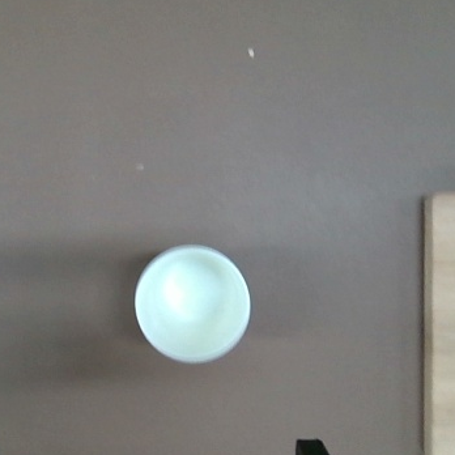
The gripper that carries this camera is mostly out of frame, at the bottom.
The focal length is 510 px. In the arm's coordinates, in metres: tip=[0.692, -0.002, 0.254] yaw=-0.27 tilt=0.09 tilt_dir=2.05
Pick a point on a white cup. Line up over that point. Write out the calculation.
White cup: pixel (207, 322)
Where the gripper would land: (178, 335)
Gap right in the picture ≈ 0.021 m
Gap up in the picture ≈ 0.008 m
Picture right, in the arm's axes = (cos(yaw), sin(yaw)) = (cos(-0.27), sin(-0.27)) = (0.964, -0.267)
Picture up, in the arm's axes = (-sin(yaw), cos(yaw)) = (0.267, 0.964)
Move = gap right × picture right + gap up × picture up = 0.021 × (0.964, -0.267) + 0.008 × (0.267, 0.964) = (0.022, 0.002) m
Goal = tip + move = (0.692, -0.002) + (0.022, 0.002) = (0.714, 0.000) m
Distance to move = √(0.022² + 0.002²) = 0.022 m
Lined up before the move (within 0.02 m)? 0.022 ≥ 0.02, so no
